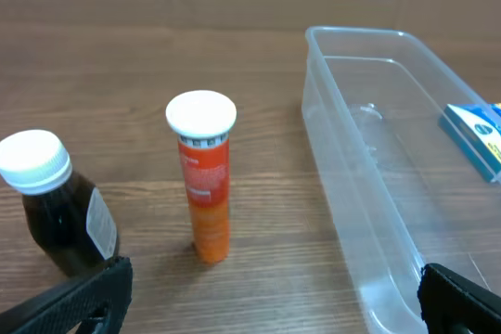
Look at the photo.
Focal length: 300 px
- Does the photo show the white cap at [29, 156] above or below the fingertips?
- above
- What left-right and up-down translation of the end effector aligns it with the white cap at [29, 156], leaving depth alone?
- 4.8 in to the left / 0.5 in up
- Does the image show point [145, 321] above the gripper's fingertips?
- no
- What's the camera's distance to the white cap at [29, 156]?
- 5.9 in
